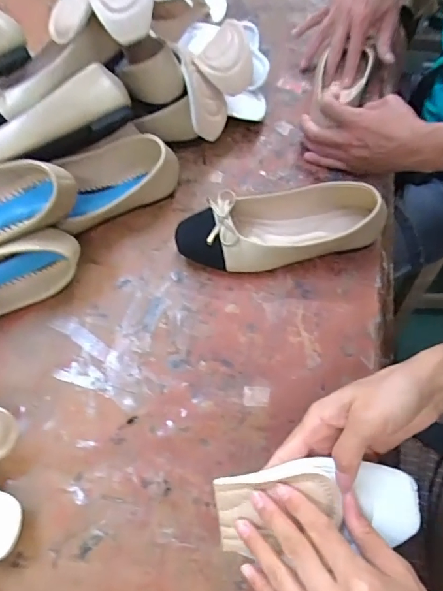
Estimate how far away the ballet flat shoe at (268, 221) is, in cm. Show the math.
Edges: (175, 240), (387, 214)
Physical size across the line of sight ≈ 25.2 cm
Size in pixels = √((387 - 175)² + (240 - 214)²) = 214 px
Focal length ≈ 460 px
Distance = focal length · physical size / size in pixels = 460 · 25.2 / 214 = 54.2 cm
